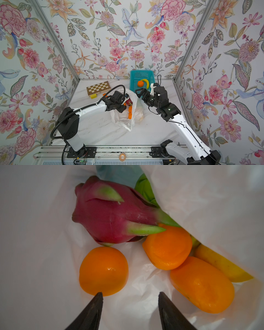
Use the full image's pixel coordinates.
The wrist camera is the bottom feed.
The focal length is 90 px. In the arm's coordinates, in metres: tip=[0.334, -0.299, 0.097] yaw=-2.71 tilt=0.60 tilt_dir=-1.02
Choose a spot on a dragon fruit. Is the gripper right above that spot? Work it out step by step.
Dragon fruit: at (111, 213)
Going straight down, the gripper lands at: (133, 279)
Error right in the image ≈ -0.022 m
Error up in the image ≈ 0.087 m
Image right, in the arm's axes = (cos(yaw), sin(yaw)) = (cos(-2.71), sin(-2.71)) = (-0.908, -0.418)
Image up, in the arm's axes = (-sin(yaw), cos(yaw)) = (0.418, -0.908)
Move = error right × image right + error up × image up = -0.022 × (-0.908, -0.418) + 0.087 × (0.418, -0.908) = (0.056, -0.070) m
Goal = tip + move = (0.334, -0.299) + (0.056, -0.070) = (0.390, -0.369) m
Length of the move = √(0.056² + (-0.070)²) = 0.090 m
Lined up (within 0.02 m)? 0.090 ≥ 0.02, so no
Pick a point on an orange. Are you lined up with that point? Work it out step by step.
Orange: at (103, 270)
Going straight down, the gripper lands at: (133, 279)
Error right in the image ≈ -0.039 m
Error up in the image ≈ 0.023 m
Image right, in the arm's axes = (cos(yaw), sin(yaw)) = (cos(-2.71), sin(-2.71)) = (-0.908, -0.418)
Image up, in the arm's axes = (-sin(yaw), cos(yaw)) = (0.418, -0.908)
Move = error right × image right + error up × image up = -0.039 × (-0.908, -0.418) + 0.023 × (0.418, -0.908) = (0.045, -0.005) m
Goal = tip + move = (0.334, -0.299) + (0.045, -0.005) = (0.379, -0.304) m
Length of the move = √(0.045² + (-0.005)²) = 0.045 m
Lined up (within 0.02 m)? 0.045 ≥ 0.02, so no
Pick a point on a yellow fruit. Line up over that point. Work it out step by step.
Yellow fruit: at (220, 267)
Going straight down, the gripper lands at: (133, 279)
Error right in the image ≈ 0.118 m
Error up in the image ≈ 0.026 m
Image right, in the arm's axes = (cos(yaw), sin(yaw)) = (cos(-2.71), sin(-2.71)) = (-0.908, -0.418)
Image up, in the arm's axes = (-sin(yaw), cos(yaw)) = (0.418, -0.908)
Move = error right × image right + error up × image up = 0.118 × (-0.908, -0.418) + 0.026 × (0.418, -0.908) = (-0.096, -0.073) m
Goal = tip + move = (0.334, -0.299) + (-0.096, -0.073) = (0.238, -0.372) m
Length of the move = √((-0.096)² + (-0.073)²) = 0.121 m
Lined up to begin with (within 0.02 m)? 0.121 ≥ 0.02, so no
